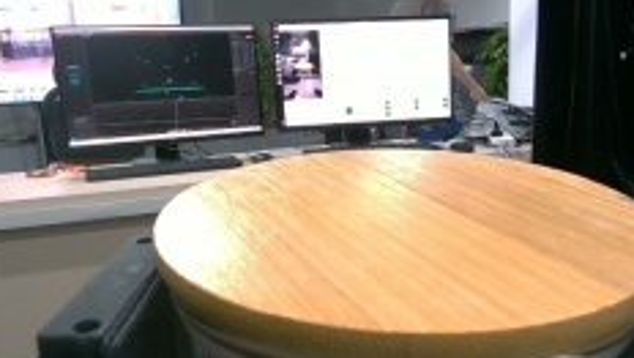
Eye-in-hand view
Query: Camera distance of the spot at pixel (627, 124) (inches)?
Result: 53.2
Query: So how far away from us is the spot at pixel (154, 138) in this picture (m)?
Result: 1.829
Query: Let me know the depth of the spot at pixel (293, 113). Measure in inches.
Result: 76.5
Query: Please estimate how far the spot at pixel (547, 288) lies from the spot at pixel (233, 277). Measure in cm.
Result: 3.5
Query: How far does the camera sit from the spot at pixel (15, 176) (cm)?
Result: 175.2
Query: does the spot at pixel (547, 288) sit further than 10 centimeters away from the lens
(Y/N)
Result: N.
